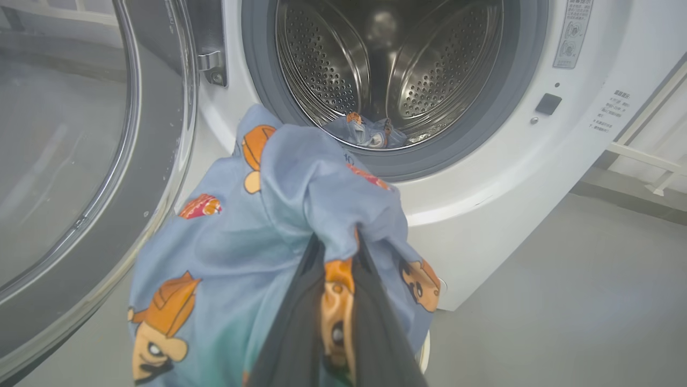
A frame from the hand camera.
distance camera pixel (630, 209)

118.2 centimetres

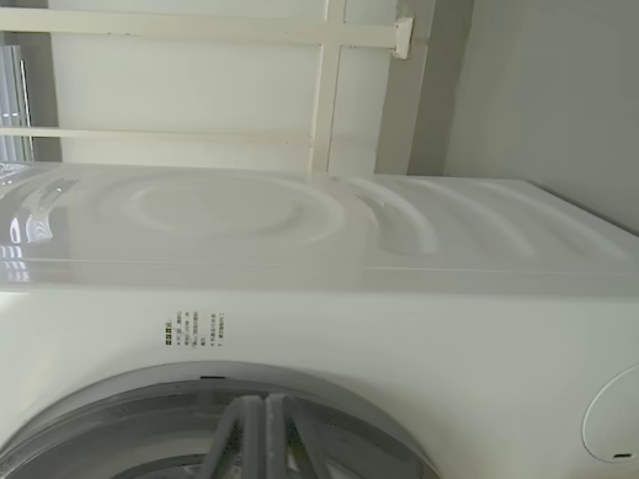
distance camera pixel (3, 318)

41.2 centimetres

